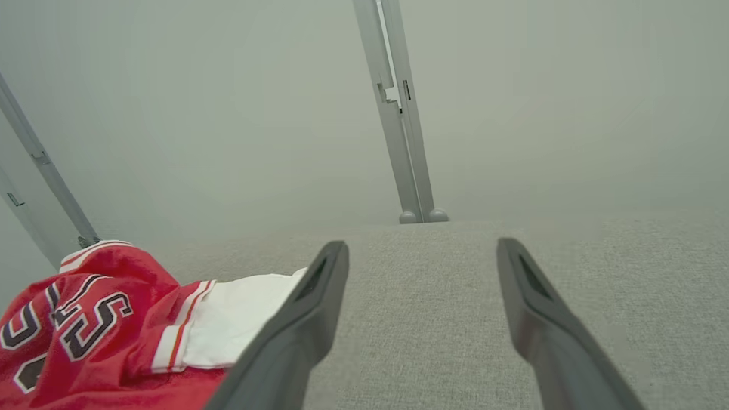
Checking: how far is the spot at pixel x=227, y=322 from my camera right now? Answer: The spot at pixel x=227, y=322 sits 32.5cm from the camera.
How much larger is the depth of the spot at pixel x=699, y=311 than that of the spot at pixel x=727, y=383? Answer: The spot at pixel x=699, y=311 is farther from the camera than the spot at pixel x=727, y=383 by 4.7cm.
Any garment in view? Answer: yes
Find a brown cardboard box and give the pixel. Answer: The camera can't see the brown cardboard box from here.
